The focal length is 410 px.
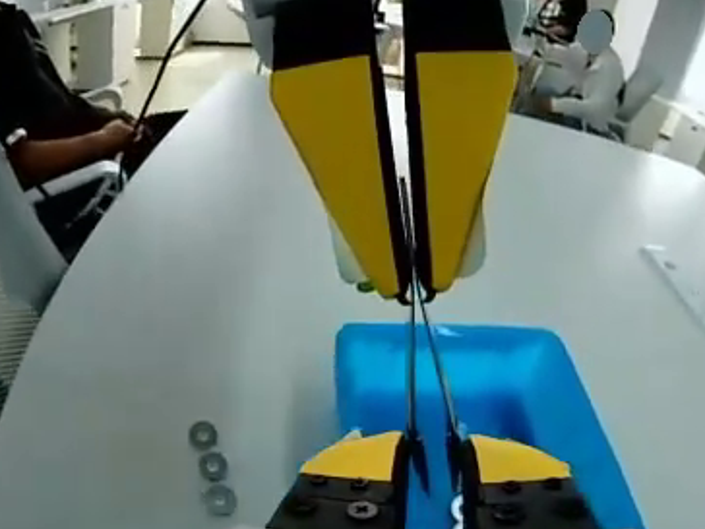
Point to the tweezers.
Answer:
(413,374)

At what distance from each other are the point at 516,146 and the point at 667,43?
3999mm

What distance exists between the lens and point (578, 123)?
72.91 inches

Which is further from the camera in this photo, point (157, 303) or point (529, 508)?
point (157, 303)

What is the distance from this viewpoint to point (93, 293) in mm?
252

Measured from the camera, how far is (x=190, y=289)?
0.271 m

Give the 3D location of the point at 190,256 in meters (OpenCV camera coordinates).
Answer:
(-0.125, -0.005, 0.297)

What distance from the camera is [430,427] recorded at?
211mm

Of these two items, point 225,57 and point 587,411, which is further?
point 225,57

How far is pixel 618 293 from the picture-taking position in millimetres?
329

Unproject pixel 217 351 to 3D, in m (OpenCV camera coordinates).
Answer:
(-0.083, 0.052, 0.236)

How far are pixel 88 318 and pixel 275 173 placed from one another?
24.0 cm

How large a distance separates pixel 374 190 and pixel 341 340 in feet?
0.415

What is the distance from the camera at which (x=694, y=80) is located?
9.815 ft

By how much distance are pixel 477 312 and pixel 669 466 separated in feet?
0.597

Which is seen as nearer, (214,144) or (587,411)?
(587,411)

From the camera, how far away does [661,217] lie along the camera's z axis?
49.0 centimetres

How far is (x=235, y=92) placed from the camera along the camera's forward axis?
608 mm
